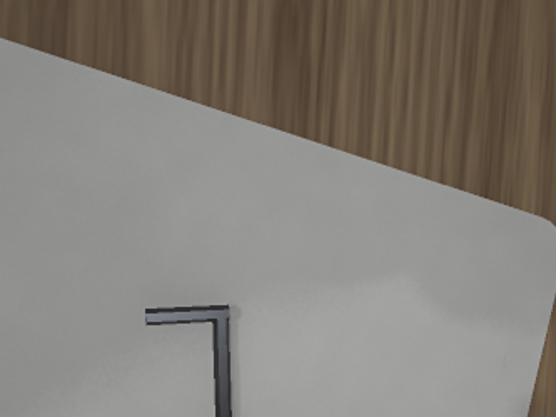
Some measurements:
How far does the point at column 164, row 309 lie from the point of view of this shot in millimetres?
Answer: 200 millimeters
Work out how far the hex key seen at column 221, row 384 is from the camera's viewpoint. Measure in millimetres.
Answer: 201 millimeters
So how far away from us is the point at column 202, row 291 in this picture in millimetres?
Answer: 206 millimeters
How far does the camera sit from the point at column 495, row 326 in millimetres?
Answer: 230 millimeters
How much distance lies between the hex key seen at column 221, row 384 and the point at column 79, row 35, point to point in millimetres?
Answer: 118 millimeters
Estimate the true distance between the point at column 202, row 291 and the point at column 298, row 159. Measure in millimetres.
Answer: 56 millimeters
